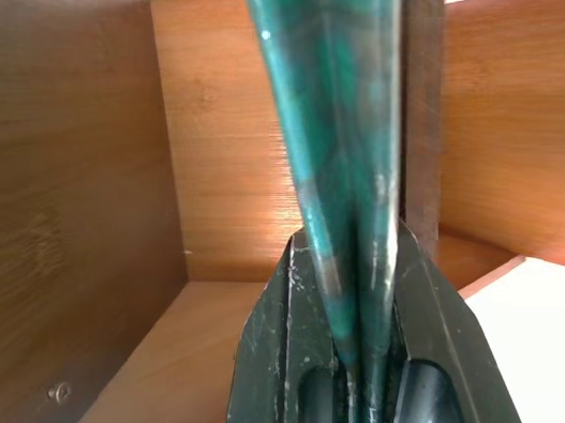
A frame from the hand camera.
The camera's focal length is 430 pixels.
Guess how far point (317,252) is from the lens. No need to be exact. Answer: The camera is 6cm from point (317,252).
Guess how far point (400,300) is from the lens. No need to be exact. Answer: The camera is 7cm from point (400,300).
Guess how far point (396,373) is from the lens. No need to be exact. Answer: The camera is 6cm from point (396,373).
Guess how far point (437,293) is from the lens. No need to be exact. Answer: The camera is 7cm from point (437,293).
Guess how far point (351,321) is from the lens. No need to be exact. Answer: The camera is 6cm from point (351,321).
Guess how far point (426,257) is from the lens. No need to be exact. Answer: The camera is 8cm from point (426,257).
